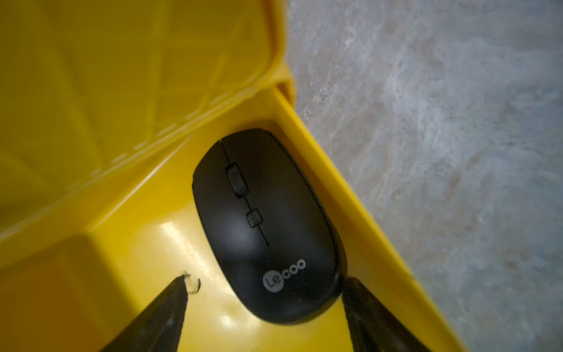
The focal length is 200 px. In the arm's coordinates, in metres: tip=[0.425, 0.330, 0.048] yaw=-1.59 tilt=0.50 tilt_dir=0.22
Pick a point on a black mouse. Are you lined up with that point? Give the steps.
Black mouse: at (272, 236)
Spot straight below the gripper: (273, 288)
Gap right in the image ≈ 0.000 m
Gap up in the image ≈ 0.024 m
Image right, in the arm's axes = (cos(yaw), sin(yaw)) = (cos(-1.59), sin(-1.59)) = (-0.019, -1.000)
Image up, in the arm's axes = (-sin(yaw), cos(yaw)) = (1.000, -0.019)
Move = gap right × image right + gap up × image up = 0.000 × (-0.019, -1.000) + 0.024 × (1.000, -0.019) = (0.024, 0.000) m
Target = tip + move = (0.425, 0.330) + (0.024, 0.000) = (0.449, 0.330) m
Distance to move = √(0.024² + 0.000²) = 0.024 m
Lined up (within 0.02 m)? 0.024 ≥ 0.02, so no
